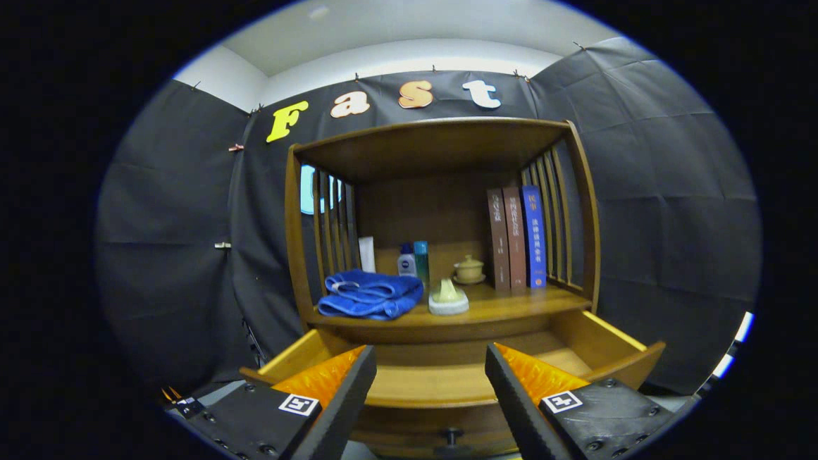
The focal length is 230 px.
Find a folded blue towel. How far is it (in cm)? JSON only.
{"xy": [369, 294], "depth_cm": 42.4}
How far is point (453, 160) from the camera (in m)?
0.54
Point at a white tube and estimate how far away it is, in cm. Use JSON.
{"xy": [366, 254], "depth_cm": 64.3}
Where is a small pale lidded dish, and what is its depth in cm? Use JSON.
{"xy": [448, 299], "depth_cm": 40.4}
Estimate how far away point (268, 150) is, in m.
0.98
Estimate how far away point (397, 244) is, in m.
0.71
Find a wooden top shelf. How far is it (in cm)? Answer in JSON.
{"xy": [432, 138], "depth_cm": 39.5}
